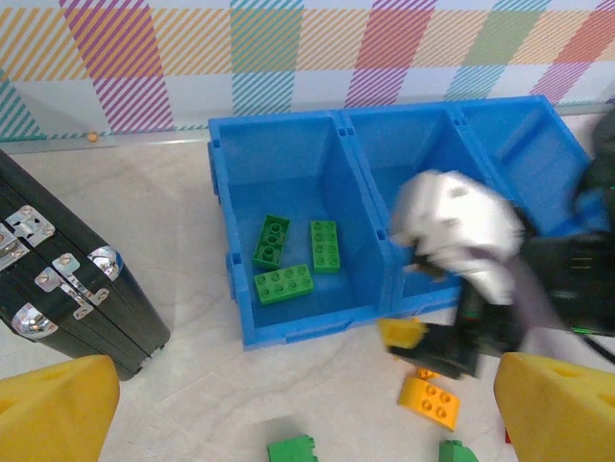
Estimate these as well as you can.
the yellow lego at pixel (421, 397) max extent: 59 mm
nearer item, the black case at pixel (71, 297) vs the yellow lego at pixel (421, 397): the black case
the green lego at pixel (289, 283) major axis length: 61 mm
the blue tray at pixel (338, 166) z distance from camera: 443 mm
